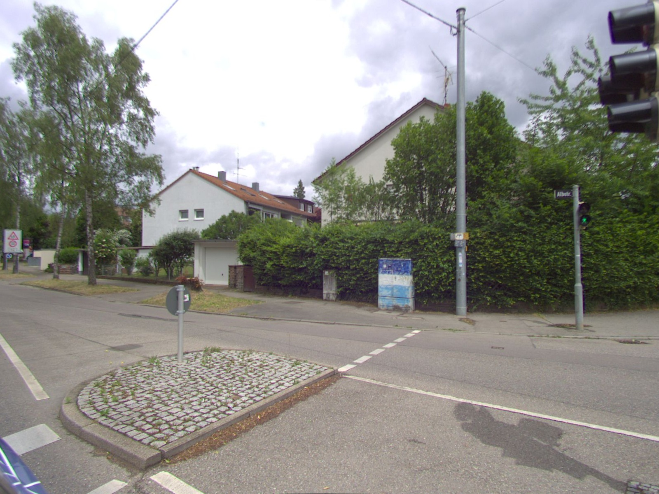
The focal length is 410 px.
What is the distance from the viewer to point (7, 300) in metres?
16.6

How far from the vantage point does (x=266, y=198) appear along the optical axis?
166 ft

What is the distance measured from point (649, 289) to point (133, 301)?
58.7 feet

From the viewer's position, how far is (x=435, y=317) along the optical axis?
12399 millimetres

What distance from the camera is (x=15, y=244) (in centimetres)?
3607

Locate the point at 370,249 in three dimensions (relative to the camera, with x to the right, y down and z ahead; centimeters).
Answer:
(138, 7, 1397)

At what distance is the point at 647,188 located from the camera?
1240 centimetres

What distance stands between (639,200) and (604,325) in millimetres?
4656

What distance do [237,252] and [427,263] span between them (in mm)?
12943

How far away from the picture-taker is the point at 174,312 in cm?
1339

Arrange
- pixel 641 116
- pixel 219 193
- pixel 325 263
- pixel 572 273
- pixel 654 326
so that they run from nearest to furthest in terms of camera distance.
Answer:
pixel 641 116 < pixel 654 326 < pixel 572 273 < pixel 325 263 < pixel 219 193

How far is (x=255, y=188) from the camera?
49642 mm

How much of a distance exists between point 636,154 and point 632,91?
559 inches

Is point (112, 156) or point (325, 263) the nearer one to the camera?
point (325, 263)

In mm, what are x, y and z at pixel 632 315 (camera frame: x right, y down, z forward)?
(8824, 1952, 12082)

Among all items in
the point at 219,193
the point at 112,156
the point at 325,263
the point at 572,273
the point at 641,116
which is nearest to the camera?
the point at 641,116

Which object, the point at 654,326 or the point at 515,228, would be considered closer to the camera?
the point at 654,326

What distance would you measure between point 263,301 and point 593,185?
38.0 ft

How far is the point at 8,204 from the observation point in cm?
3644

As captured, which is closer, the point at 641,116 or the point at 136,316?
the point at 641,116

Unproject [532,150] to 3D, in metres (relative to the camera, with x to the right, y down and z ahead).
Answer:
(7.06, -3.26, 14.39)

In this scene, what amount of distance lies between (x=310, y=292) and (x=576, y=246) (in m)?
9.19

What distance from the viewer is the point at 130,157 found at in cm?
2280
